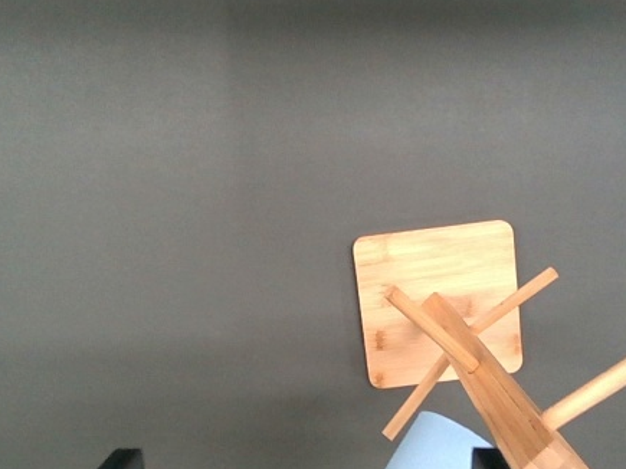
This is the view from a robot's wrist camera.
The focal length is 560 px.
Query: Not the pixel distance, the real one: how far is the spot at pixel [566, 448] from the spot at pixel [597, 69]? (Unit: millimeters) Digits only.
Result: 440
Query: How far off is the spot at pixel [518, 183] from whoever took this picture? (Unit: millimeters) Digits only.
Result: 560
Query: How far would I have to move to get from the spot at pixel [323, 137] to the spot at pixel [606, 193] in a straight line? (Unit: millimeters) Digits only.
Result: 293
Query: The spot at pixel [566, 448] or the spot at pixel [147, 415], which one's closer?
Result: spot at pixel [566, 448]
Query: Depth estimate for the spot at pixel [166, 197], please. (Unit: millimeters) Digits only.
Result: 578
